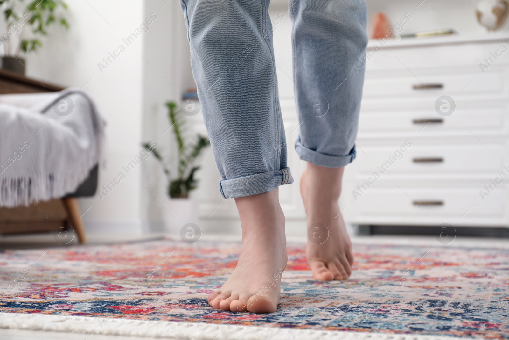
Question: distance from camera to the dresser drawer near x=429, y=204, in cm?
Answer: approximately 254.9 cm

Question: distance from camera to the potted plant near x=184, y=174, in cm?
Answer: approximately 307.6 cm

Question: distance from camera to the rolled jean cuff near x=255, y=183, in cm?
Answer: approximately 115.9 cm

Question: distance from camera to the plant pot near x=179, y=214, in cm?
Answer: approximately 286.8 cm

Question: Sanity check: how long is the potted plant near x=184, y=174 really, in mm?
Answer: approximately 530 mm

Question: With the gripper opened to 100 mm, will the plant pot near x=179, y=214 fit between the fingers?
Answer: no

